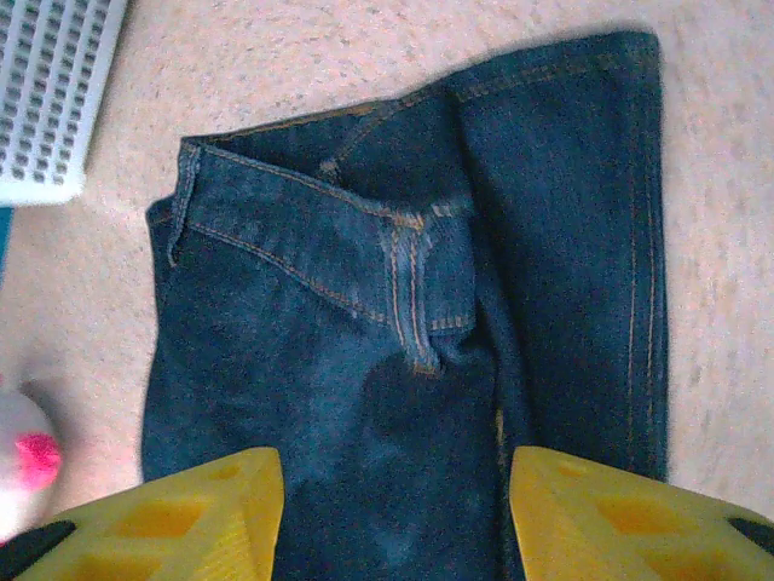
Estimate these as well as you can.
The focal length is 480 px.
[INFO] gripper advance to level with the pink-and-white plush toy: 17 cm.
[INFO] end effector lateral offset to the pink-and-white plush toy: Left by 25 cm.
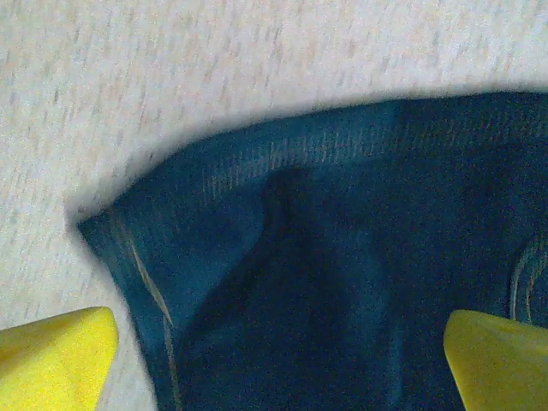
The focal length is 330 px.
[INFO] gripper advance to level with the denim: 8 cm.
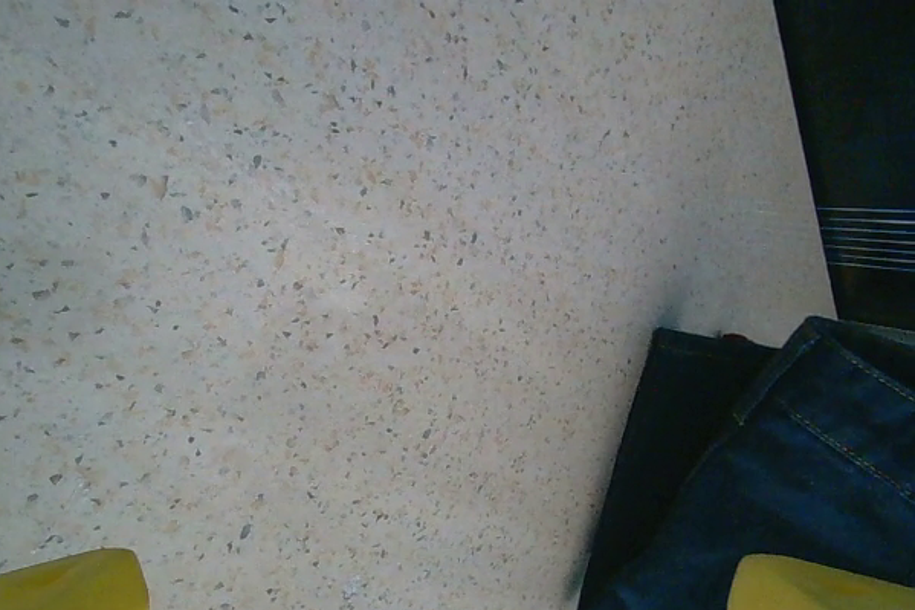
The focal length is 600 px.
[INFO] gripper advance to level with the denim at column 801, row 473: 18 cm.
